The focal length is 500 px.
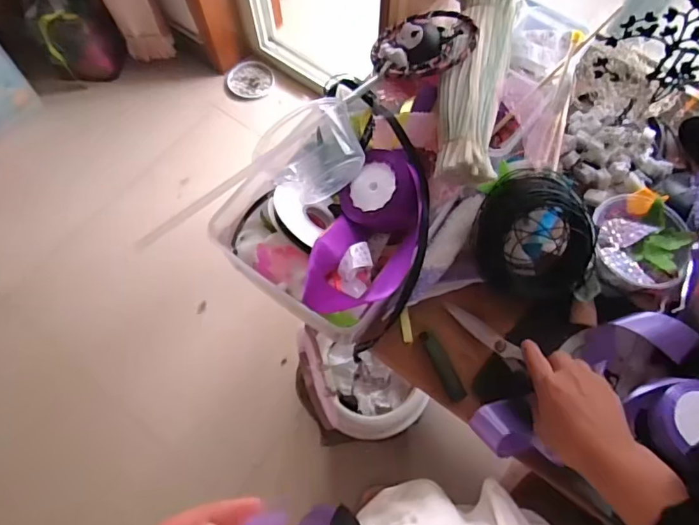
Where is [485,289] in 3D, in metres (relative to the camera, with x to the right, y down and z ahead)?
(0.161, 0.031, 0.585)

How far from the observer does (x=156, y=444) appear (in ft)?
3.691

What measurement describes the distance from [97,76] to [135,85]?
4.40 inches

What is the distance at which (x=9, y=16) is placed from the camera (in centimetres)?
160.8

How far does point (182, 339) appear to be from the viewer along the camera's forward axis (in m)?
1.169

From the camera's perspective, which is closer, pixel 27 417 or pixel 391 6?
pixel 391 6

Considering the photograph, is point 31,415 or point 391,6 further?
point 31,415

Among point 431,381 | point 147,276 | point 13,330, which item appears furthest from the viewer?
point 13,330

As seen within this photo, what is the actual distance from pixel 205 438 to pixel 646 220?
38.78 inches

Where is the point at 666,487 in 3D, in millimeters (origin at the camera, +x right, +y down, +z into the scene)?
(245, 173, 388)

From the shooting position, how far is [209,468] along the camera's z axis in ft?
3.699

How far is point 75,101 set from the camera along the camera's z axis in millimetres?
1517

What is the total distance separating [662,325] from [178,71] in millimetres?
1556

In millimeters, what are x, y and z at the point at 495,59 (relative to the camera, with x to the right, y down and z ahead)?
(169, -236, 554)

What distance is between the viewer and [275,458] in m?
1.162

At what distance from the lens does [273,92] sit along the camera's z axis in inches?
60.35

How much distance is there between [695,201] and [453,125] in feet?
1.061

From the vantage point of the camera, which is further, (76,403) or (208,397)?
(76,403)

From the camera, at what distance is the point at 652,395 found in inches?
20.44

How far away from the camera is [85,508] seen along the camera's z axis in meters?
1.582

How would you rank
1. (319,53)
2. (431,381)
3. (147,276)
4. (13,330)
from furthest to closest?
(319,53) → (13,330) → (147,276) → (431,381)

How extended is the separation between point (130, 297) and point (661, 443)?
1041 mm

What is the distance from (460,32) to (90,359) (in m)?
1.539
